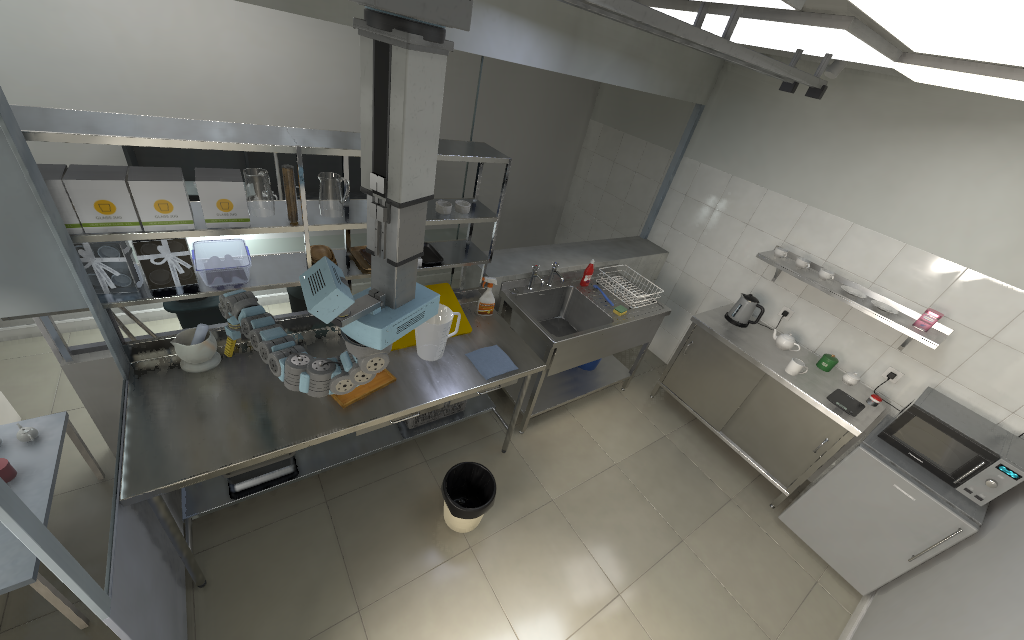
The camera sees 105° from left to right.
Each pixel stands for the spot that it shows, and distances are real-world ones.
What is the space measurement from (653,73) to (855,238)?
1.76 meters

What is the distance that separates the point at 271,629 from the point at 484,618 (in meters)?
0.95

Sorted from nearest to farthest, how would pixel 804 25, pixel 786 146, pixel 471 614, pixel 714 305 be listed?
pixel 804 25 < pixel 471 614 < pixel 786 146 < pixel 714 305

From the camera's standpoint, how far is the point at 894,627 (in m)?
1.88

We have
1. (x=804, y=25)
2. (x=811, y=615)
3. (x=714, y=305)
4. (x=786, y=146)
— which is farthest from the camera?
(x=714, y=305)

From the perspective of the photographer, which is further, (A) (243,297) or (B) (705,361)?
(B) (705,361)

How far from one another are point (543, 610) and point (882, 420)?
2412mm

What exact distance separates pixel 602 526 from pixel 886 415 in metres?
2.00

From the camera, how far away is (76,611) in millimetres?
1565

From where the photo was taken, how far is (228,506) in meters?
1.92

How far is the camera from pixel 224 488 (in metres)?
1.95

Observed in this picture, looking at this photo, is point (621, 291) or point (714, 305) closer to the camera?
point (621, 291)

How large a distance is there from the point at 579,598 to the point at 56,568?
2058 mm

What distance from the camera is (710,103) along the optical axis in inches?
126.63

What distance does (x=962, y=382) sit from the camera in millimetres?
2349

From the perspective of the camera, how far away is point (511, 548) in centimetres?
223.4

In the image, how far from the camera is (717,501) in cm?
278.6

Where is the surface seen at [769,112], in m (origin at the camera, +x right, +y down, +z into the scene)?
(1.887, -1.521, 2.896)

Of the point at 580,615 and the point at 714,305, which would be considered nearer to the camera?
the point at 580,615

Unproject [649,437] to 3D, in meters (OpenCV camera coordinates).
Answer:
(1.094, 0.935, 3.144)

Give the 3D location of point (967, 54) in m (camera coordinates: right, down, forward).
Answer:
(1.432, -0.835, 1.242)

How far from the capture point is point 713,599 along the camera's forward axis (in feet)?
7.36

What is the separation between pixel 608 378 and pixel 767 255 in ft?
4.89
